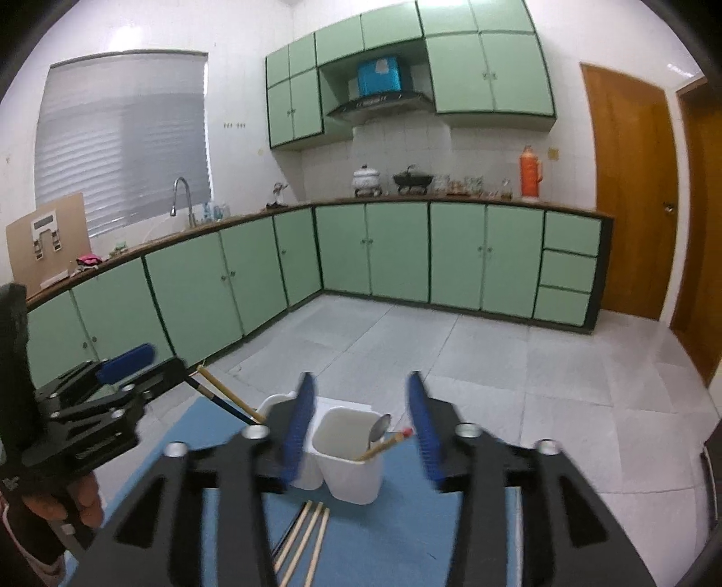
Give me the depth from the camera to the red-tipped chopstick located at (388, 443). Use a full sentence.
The red-tipped chopstick located at (388, 443) lies at roughly 7.5 in from the camera.

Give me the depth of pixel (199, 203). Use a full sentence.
Pixel (199, 203) lies at roughly 67.3 in from the camera.

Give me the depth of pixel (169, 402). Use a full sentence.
Pixel (169, 402) lies at roughly 44.9 in from the camera.

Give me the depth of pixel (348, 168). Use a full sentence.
Pixel (348, 168) lies at roughly 92.1 in from the camera.

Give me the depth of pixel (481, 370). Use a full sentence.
Pixel (481, 370) lies at roughly 49.3 in from the camera.

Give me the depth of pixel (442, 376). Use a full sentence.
Pixel (442, 376) lies at roughly 49.4 in from the camera.

